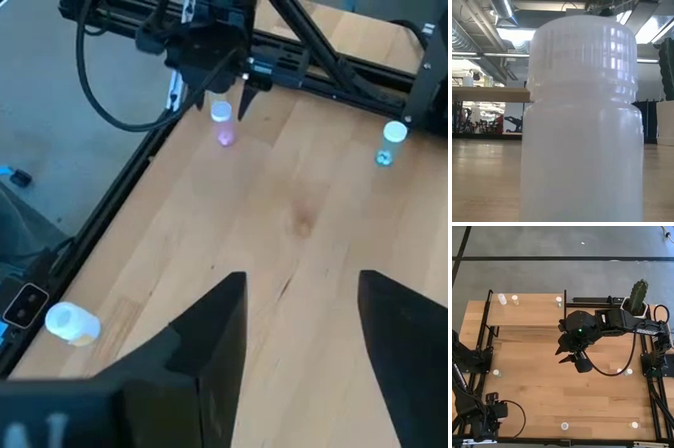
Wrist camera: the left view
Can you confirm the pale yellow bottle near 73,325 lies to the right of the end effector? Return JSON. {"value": false}
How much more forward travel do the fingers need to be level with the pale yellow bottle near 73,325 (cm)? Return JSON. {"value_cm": 24.2}
